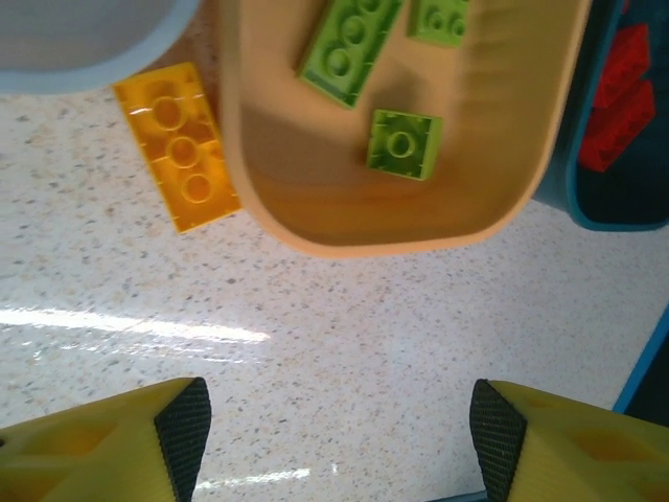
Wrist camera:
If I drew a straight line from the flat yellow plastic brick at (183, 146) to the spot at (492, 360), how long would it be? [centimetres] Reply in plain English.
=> The 3D distance between the flat yellow plastic brick at (183, 146) and the spot at (492, 360) comes to 31.2 cm.
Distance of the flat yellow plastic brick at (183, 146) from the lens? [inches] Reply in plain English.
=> Relative to the camera, the flat yellow plastic brick at (183, 146) sits at a depth of 6.6 in.
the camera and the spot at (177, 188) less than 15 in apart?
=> yes
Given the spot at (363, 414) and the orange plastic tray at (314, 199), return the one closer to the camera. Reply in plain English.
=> Of the two, the spot at (363, 414) and the orange plastic tray at (314, 199), the one nearest the camera is the orange plastic tray at (314, 199).
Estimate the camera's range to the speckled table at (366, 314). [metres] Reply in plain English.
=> The speckled table at (366, 314) lies at roughly 0.272 m from the camera.
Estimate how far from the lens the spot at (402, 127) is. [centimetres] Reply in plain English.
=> Looking through the camera, the spot at (402, 127) is about 20.9 cm away.
